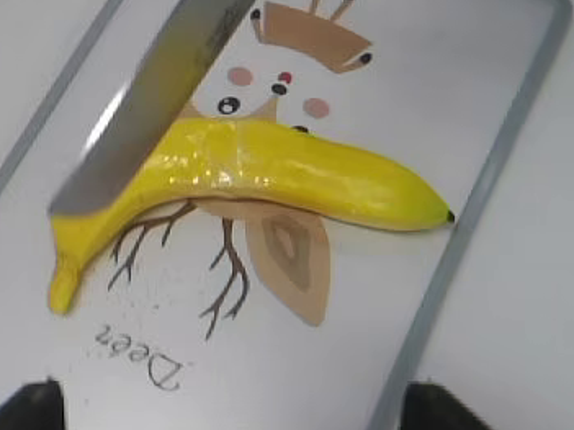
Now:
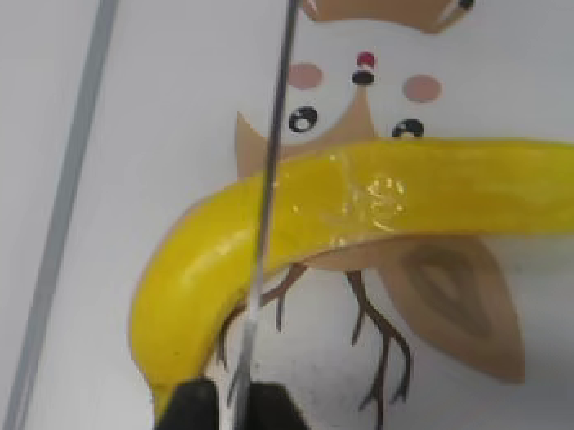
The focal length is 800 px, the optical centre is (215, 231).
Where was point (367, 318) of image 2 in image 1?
[226, 253]
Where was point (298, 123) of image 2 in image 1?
[224, 107]
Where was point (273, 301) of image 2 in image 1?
[165, 224]
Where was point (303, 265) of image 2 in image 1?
[194, 204]
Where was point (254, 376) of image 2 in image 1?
[133, 275]
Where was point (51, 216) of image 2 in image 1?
[27, 123]
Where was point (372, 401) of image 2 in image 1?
[210, 313]
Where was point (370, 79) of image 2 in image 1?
[283, 91]
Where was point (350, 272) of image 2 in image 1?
[226, 219]
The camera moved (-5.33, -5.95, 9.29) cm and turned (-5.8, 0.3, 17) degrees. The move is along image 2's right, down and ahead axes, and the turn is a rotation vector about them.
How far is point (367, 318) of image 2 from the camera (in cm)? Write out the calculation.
In image 1: (226, 253)
Lens distortion: small
Corrected for the turn = (226, 253) rotated by (5.8, -0.3, -17) degrees = (216, 170)
Disparity in x = 216 - 367 = -151 px
Pixels from centre = 216 - 215 = 1 px
Depth = (focal length · move right - pixels from centre · move ahead) / disparity = (800 · (-5.33) - 1 · 9.29) / (-151) = (-4264 - 9.29) / (-151) = -4273.29 / (-151) = 28.3 cm
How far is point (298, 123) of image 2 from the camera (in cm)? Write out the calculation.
In image 1: (224, 107)
Lens distortion: small
Corrected for the turn = (224, 107) rotated by (5.8, -0.3, -17) degrees = (170, 27)
Disparity in x = 170 - 298 = -128 px
Pixels from centre = 170 - 215 = -45 px
Depth = (focal length · move right - pixels from centre · move ahead) / disparity = (800 · (-5.33) - (-45) · 9.29) / (-128) = (-4264 - (-418.05)) / (-128) = -3845.95 / (-128) = 30.0 cm
